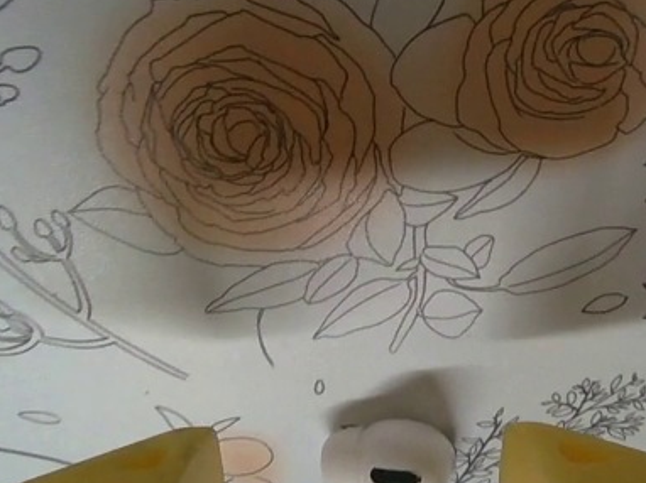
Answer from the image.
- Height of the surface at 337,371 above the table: 0.0 cm
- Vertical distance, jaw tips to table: 1.7 cm
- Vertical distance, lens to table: 7.8 cm
